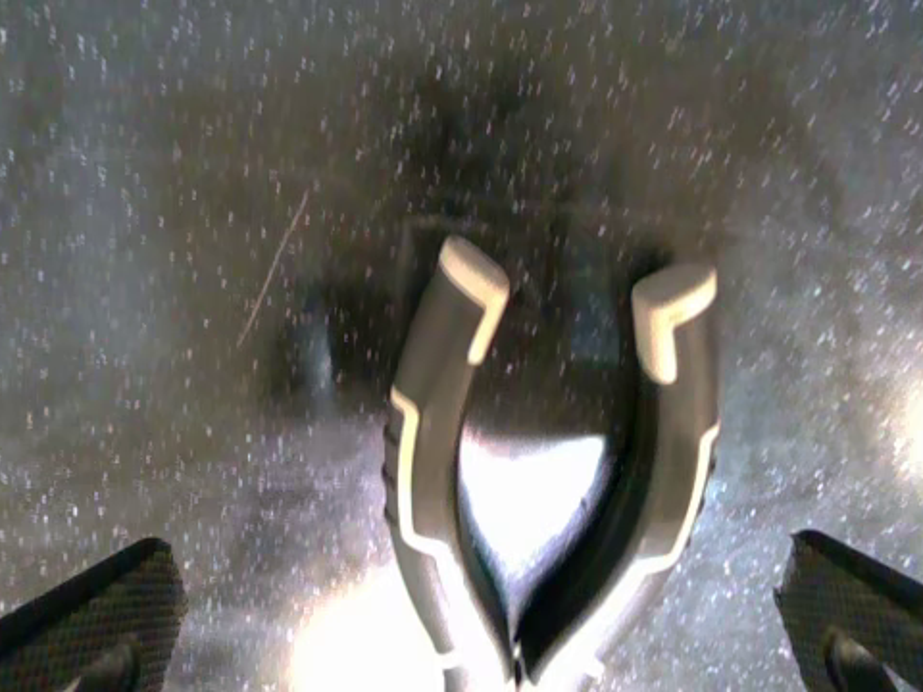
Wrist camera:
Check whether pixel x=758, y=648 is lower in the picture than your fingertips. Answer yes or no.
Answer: yes
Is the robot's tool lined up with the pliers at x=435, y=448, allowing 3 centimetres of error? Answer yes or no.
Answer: yes
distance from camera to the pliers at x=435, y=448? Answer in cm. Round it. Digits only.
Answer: 10
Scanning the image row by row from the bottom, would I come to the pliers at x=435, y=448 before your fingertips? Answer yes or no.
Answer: no
